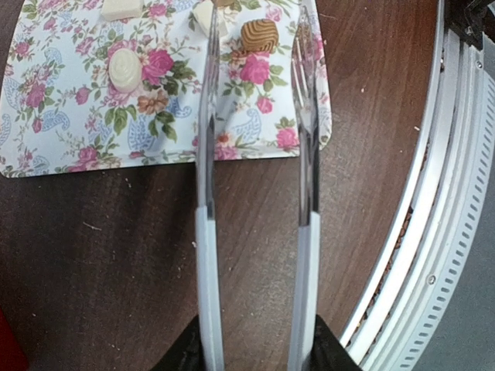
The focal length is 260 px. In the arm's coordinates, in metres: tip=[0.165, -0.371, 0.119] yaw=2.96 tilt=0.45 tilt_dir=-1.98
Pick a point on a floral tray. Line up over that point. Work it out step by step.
Floral tray: at (66, 121)
Where the gripper would land: (242, 262)
Offset right in the picture ≈ -0.151 m
Offset up in the picture ≈ 0.114 m
Picture right, in the arm's axes = (cos(yaw), sin(yaw)) = (cos(2.96), sin(2.96)) = (-0.984, 0.181)
Picture up, in the arm's axes = (-sin(yaw), cos(yaw)) = (-0.181, -0.984)
Move = offset right × picture right + offset up × picture up = -0.151 × (-0.984, 0.181) + 0.114 × (-0.181, -0.984) = (0.128, -0.140) m
Target = tip + move = (0.165, -0.371) + (0.128, -0.140) = (0.293, -0.511) m
Distance to move = √(0.128² + (-0.140)²) = 0.190 m
Lined up already (within 0.02 m)? 0.190 ≥ 0.02, so no
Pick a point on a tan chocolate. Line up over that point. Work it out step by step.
Tan chocolate: at (258, 34)
Where the gripper would land: (242, 262)
Offset right in the picture ≈ 0.008 m
Offset up in the picture ≈ 0.170 m
Picture right, in the arm's axes = (cos(yaw), sin(yaw)) = (cos(2.96), sin(2.96)) = (-0.984, 0.181)
Picture up, in the arm's axes = (-sin(yaw), cos(yaw)) = (-0.181, -0.984)
Move = offset right × picture right + offset up × picture up = 0.008 × (-0.984, 0.181) + 0.170 × (-0.181, -0.984) = (-0.039, -0.166) m
Target = tip + move = (0.165, -0.371) + (-0.039, -0.166) = (0.126, -0.537) m
Distance to move = √((-0.039)² + (-0.166)²) = 0.171 m
Lined up already (within 0.02 m)? 0.171 ≥ 0.02, so no
